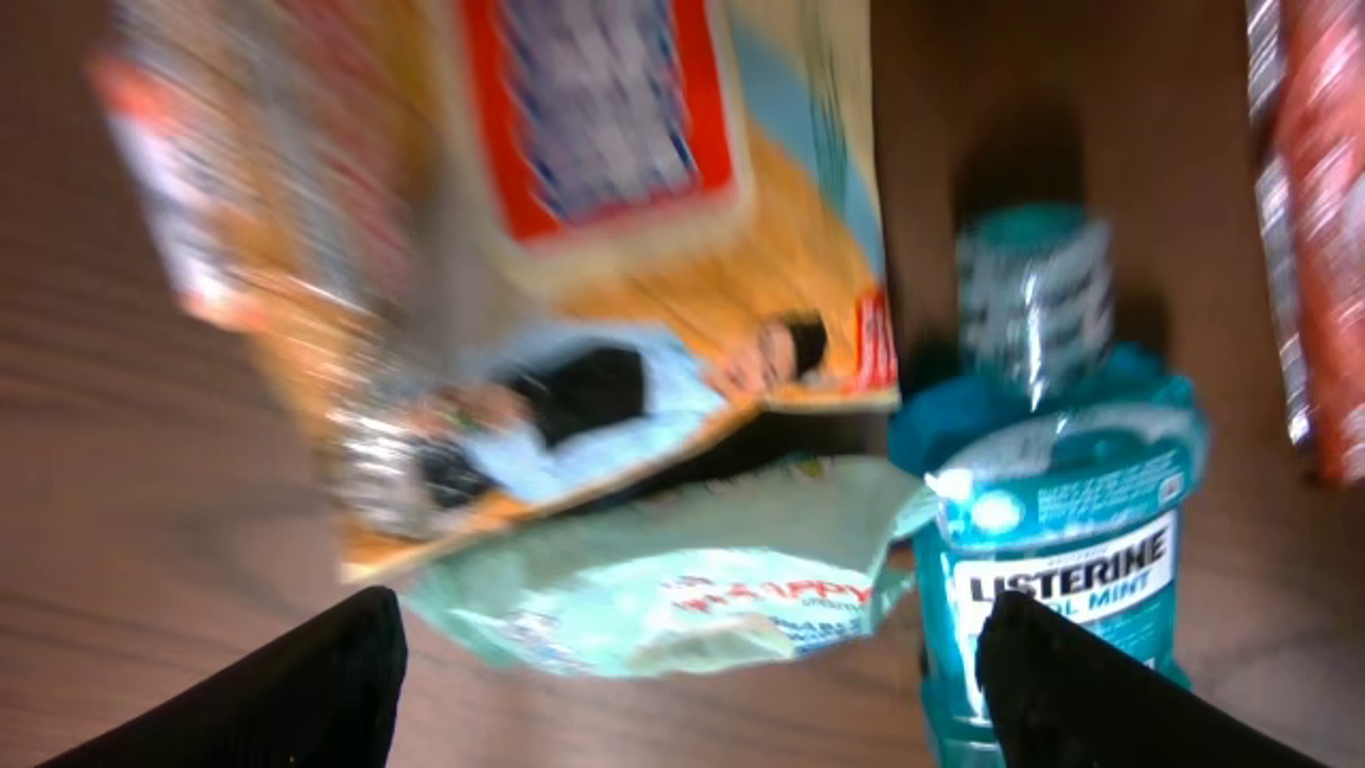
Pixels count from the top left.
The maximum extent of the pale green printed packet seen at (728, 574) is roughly 10.0 cm.
